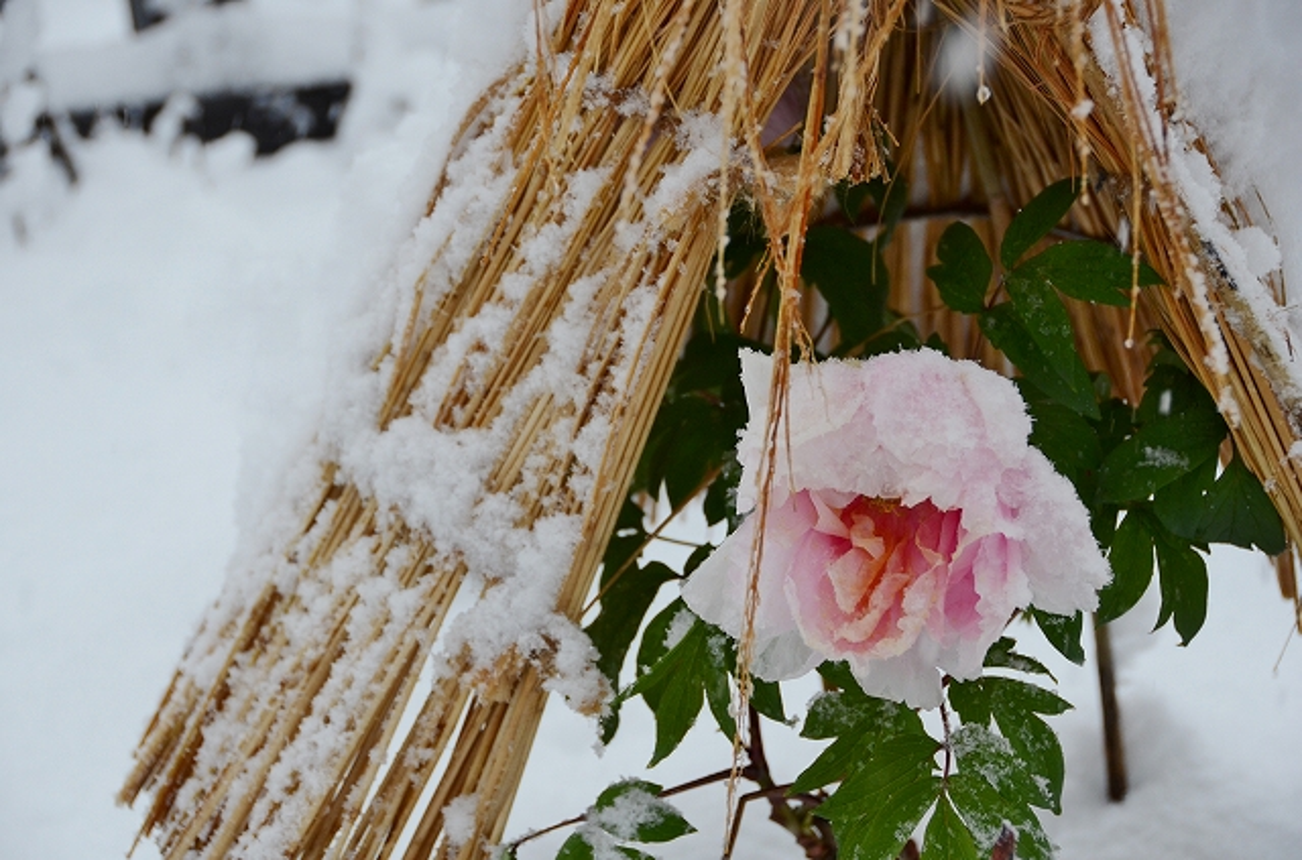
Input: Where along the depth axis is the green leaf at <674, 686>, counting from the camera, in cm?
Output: About 54.2 cm from the camera.
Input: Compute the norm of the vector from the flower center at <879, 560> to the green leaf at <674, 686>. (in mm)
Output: About 110 mm.
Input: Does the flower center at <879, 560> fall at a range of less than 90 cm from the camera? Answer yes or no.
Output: Yes
